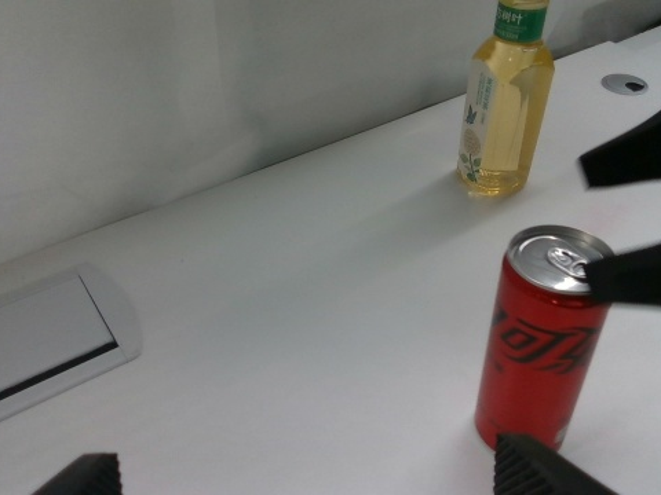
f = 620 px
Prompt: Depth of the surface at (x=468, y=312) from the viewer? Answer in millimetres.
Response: 449 mm.

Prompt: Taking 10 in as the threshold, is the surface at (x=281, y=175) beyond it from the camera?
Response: Yep.

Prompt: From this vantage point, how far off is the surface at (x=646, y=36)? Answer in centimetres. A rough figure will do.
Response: The depth is 83 cm.

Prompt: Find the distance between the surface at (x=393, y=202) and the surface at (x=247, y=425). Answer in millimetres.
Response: About 231 mm.

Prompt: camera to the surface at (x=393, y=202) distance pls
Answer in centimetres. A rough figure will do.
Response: 53 cm from the camera.

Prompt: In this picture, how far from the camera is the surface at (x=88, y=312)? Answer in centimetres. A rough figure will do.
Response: About 47 cm from the camera.

